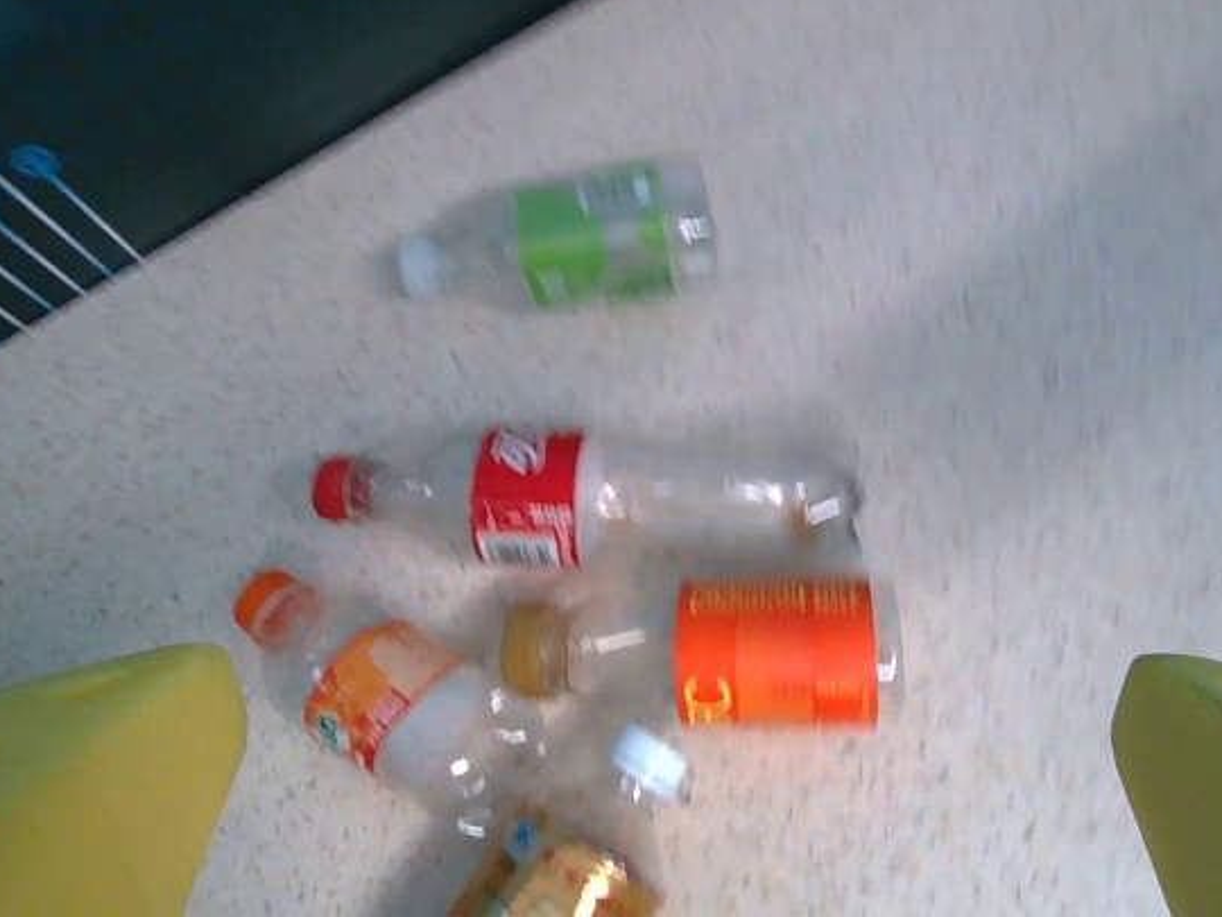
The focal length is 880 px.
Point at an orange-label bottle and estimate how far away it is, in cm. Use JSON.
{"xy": [772, 650], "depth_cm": 32.8}
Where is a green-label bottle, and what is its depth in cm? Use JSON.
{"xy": [584, 238], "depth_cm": 42.5}
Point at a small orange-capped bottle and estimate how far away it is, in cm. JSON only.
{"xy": [392, 709], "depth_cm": 33.4}
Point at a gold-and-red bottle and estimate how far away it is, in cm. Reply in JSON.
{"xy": [546, 886], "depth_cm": 29.6}
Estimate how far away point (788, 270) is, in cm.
47.2
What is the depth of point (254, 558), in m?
0.428
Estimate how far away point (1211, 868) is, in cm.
7.7
